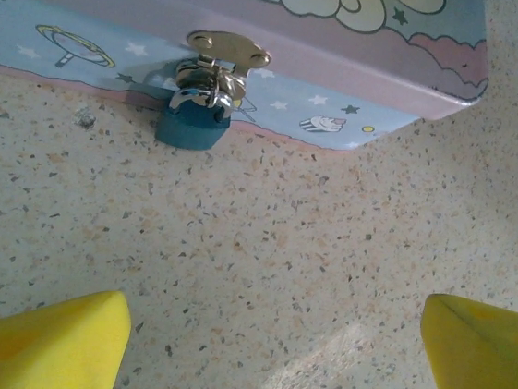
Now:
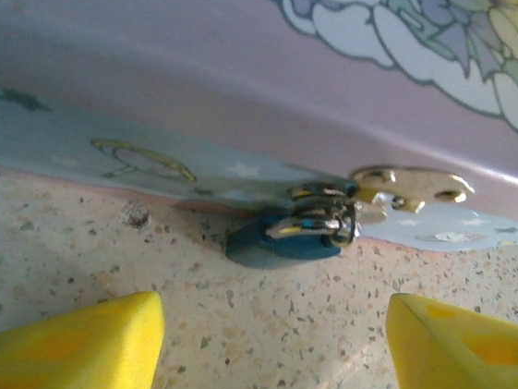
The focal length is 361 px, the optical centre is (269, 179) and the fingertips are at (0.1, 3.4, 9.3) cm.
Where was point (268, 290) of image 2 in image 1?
[181, 188]
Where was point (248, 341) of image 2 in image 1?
[160, 220]
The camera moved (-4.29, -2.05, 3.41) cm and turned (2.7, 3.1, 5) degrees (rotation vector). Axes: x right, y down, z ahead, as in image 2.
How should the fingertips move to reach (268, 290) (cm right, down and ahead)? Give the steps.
In image 1: (181, 188)
Lens distortion: small
Corrected for the turn = (181, 188) rotated by (-2.7, -3.1, -5) degrees = (162, 214)
Shift in x = 162 - 268 = -106 px
Pixels from centre = 162 - 269 = -107 px
Depth = (focal length × move right - pixels from centre × move ahead) / shift = (361 × (-4.29) - (-107) × 3.41) / (-106) = (-1548.69 - (-364.87)) / (-106) = -1183.82 / (-106) = 11.2 cm
Right of the camera = (x - centre x) × depth / focal length = (268 - 269) × 11.2 / 361 = 0.0 cm
Down from the camera = (y - centre y) × depth / focal length = (290 - 179) × 11.2 / 361 = 3.4 cm
Offset = (right, down, depth) - fingertips = (0.0, 3.4, 11.2) - (0.1, 3.4, 9.3) = (-0.1, 0.0, 1.9) cm
Between the fingers? no
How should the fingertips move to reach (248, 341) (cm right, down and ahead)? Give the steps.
In image 1: (160, 220)
Lens distortion: small
Corrected for the turn = (160, 220) rotated by (-2.7, -3.1, -5) degrees = (142, 249)
Shift in x = 142 - 248 = -106 px
Pixels from centre = 142 - 269 = -127 px
Depth = (focal length × move right - pixels from centre × move ahead) / shift = (361 × (-4.29) - (-127) × 3.41) / (-106) = (-1548.69 - (-433.07)) / (-106) = -1115.62 / (-106) = 10.5 cm
Right of the camera = (x - centre x) × depth / focal length = (248 - 269) × 10.5 / 361 = -0.6 cm
Down from the camera = (y - centre y) × depth / focal length = (341 - 179) × 10.5 / 361 = 4.7 cm
Offset = (right, down, depth) - fingertips = (-0.6, 4.7, 10.5) - (0.1, 3.4, 9.3) = (-0.7, 1.3, 1.2) cm
Between the fingers? maybe
